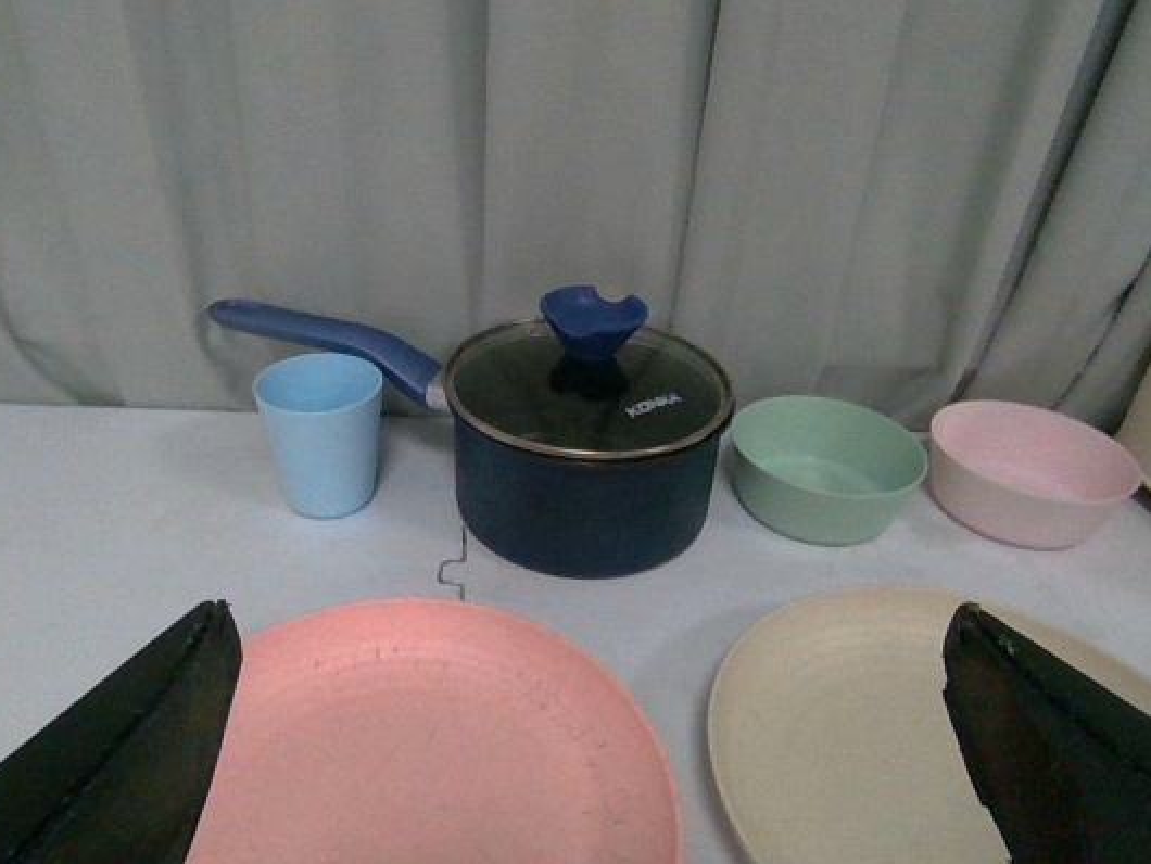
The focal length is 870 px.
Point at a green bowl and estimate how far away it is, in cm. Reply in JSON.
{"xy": [826, 469], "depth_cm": 60.3}
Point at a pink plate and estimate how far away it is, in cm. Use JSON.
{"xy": [435, 767], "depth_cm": 38.8}
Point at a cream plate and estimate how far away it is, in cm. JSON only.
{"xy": [858, 821], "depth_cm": 36.4}
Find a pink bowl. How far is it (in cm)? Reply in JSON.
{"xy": [1043, 500], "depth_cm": 51.5}
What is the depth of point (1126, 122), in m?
0.501
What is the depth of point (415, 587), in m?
0.500
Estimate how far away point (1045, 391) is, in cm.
62.5
